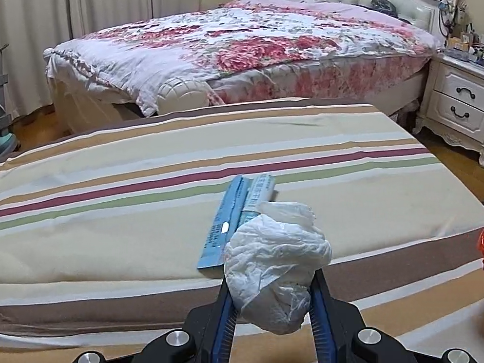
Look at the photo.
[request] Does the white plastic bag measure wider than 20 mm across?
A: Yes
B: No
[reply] A
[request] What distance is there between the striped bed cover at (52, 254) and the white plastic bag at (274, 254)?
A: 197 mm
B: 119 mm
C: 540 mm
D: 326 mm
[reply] A
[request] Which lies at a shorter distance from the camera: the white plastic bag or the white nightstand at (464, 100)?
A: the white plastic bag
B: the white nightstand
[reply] A
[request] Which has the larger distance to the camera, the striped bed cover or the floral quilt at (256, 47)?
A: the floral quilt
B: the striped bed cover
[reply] A
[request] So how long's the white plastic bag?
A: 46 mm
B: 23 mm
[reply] A
